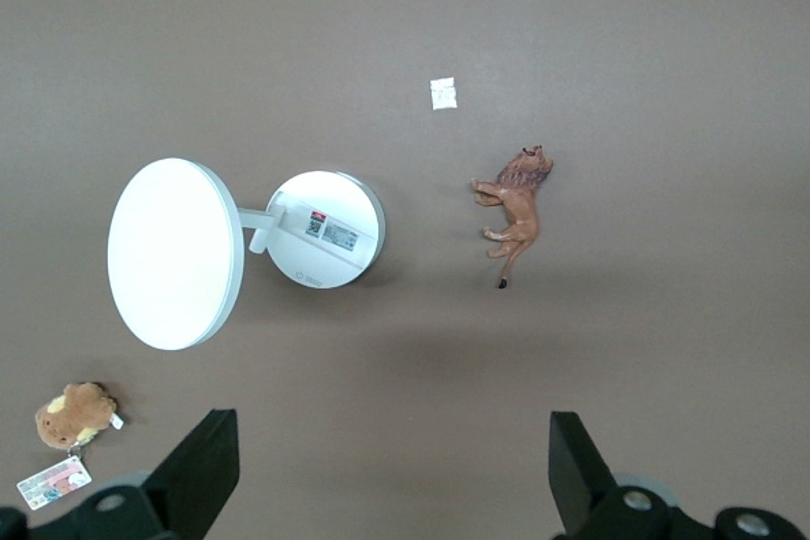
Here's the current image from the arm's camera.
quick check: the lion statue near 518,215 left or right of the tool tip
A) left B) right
B
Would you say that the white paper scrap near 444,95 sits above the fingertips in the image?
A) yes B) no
A
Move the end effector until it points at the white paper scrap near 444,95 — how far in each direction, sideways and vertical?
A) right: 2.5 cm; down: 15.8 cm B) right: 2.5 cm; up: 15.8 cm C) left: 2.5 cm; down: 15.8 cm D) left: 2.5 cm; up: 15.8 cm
B
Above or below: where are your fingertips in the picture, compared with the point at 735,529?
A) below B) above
B
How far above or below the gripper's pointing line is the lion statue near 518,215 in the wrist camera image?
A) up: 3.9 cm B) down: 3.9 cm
A
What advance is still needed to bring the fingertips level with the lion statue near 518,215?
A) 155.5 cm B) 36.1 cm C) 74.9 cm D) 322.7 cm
B
